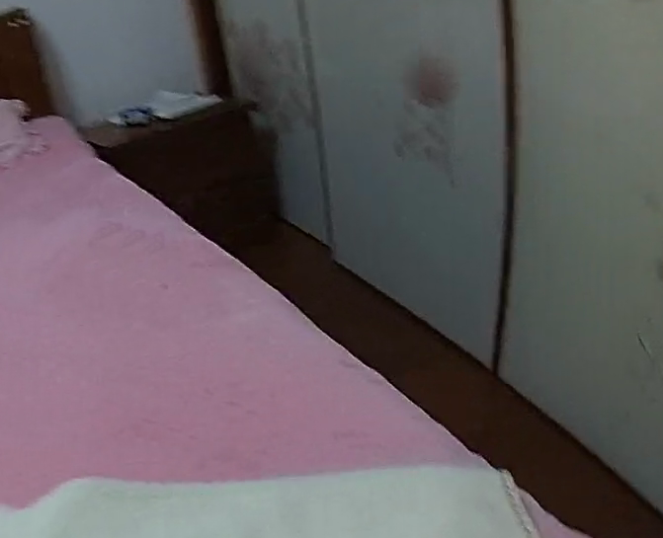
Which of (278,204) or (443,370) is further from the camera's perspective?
(278,204)

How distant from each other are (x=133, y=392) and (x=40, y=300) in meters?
0.293

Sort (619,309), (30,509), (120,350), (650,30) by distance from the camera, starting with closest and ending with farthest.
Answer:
(30,509), (120,350), (650,30), (619,309)

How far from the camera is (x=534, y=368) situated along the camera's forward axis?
1.233m

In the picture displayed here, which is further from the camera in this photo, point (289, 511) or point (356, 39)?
point (356, 39)

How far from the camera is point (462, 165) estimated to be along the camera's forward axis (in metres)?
1.239

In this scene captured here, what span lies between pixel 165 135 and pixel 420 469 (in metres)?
1.453

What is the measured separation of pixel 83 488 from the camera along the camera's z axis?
0.403 meters

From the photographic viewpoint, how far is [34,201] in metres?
1.138

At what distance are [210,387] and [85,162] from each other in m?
0.957

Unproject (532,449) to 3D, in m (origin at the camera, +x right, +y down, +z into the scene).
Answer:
(0.430, 0.350, 1.179)

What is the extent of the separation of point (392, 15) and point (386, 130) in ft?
0.958

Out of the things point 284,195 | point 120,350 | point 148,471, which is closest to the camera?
point 148,471

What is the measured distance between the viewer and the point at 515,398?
132.3cm

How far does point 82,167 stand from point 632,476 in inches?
52.40

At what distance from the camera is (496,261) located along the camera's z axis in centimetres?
124.3

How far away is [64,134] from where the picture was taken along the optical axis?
5.094 ft

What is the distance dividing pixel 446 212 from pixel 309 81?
1.919 ft

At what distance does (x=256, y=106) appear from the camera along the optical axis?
1847 mm

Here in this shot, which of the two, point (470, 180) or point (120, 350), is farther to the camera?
point (470, 180)

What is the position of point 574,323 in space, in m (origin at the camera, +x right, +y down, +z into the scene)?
(0.467, 0.082, 1.094)

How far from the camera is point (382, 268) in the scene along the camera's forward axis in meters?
1.655

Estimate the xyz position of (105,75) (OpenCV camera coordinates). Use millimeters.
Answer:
(-728, -693, 1908)
